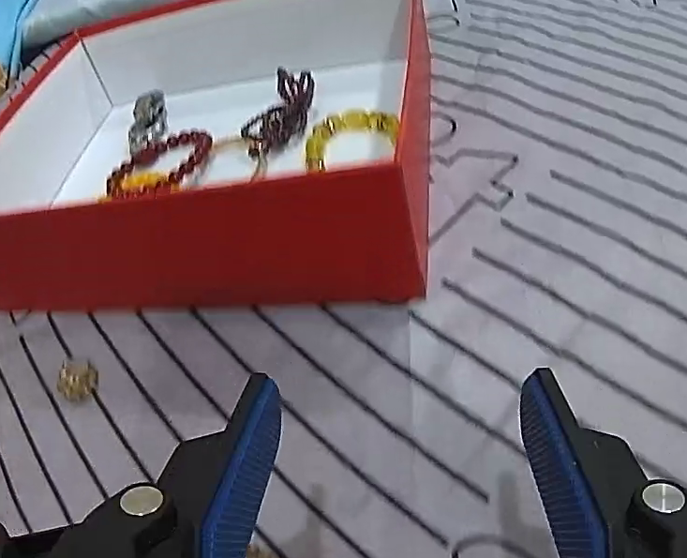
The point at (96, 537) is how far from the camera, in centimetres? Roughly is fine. It's 7 cm away.
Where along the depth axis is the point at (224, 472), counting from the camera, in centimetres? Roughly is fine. The depth is 9 cm.
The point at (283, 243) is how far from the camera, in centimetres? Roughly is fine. 20 cm, roughly.
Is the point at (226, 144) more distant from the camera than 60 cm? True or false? false
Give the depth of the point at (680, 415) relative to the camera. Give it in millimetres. The depth is 161 mm.
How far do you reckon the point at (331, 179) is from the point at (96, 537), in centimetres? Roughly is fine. I get 13 cm.
